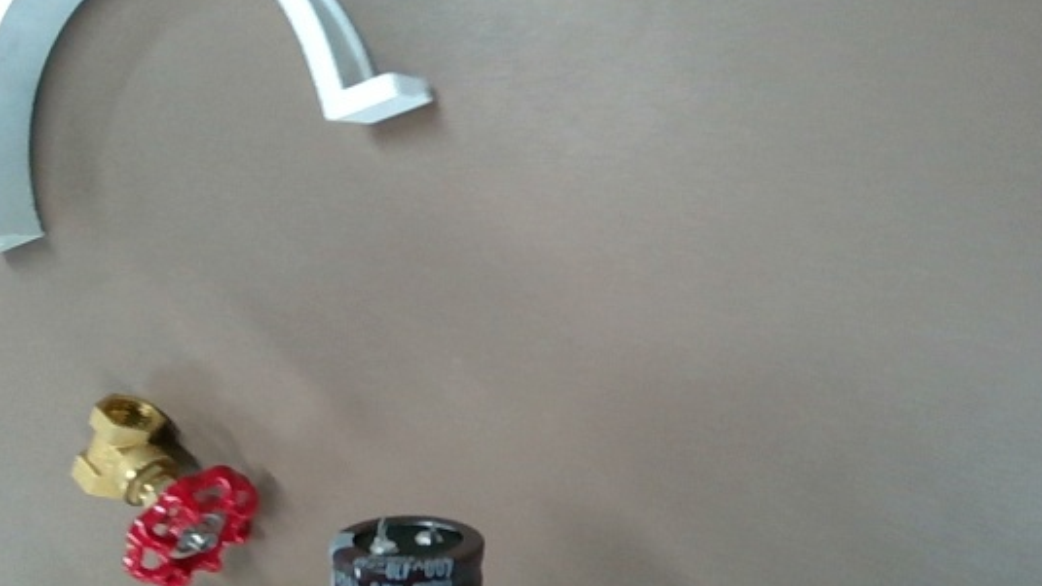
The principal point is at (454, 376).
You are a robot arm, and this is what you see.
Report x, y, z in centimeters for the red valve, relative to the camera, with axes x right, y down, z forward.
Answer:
-9.6, 5.6, 26.1
